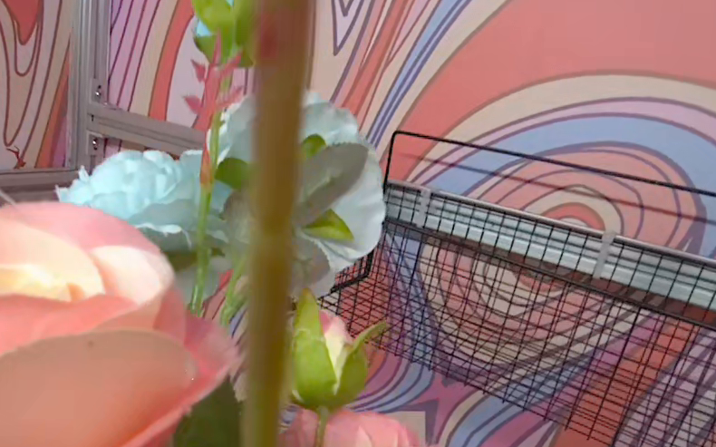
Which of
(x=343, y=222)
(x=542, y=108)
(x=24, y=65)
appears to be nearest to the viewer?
(x=343, y=222)

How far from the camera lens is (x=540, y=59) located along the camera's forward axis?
58.5 cm

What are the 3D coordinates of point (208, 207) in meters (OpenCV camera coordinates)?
(-0.054, -0.005, 0.210)

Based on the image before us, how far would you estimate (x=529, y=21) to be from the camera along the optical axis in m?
0.588

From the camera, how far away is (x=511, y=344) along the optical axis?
0.603 m

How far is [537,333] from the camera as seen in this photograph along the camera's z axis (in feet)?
1.945

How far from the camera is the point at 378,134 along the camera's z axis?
2.134ft

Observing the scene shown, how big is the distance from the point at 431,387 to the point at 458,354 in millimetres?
44

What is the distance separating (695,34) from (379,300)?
0.327 metres

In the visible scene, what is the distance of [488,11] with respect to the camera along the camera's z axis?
0.601 m

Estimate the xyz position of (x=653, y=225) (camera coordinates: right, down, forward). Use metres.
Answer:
(0.231, 0.008, 0.552)

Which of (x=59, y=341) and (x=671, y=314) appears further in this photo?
(x=671, y=314)

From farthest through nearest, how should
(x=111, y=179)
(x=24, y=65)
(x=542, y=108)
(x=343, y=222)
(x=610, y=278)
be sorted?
(x=24, y=65) → (x=542, y=108) → (x=610, y=278) → (x=343, y=222) → (x=111, y=179)

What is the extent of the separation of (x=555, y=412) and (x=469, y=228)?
7.11 inches

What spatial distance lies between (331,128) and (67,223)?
138 mm

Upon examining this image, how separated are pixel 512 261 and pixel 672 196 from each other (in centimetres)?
12.5

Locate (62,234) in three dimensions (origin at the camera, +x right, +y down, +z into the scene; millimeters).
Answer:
(-53, 2, 102)

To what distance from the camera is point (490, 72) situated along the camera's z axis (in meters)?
0.603

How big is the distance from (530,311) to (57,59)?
618 millimetres

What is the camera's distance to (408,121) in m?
0.636

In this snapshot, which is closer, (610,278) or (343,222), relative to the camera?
(343,222)

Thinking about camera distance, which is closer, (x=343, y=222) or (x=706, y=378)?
(x=343, y=222)

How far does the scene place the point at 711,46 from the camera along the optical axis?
0.536 meters
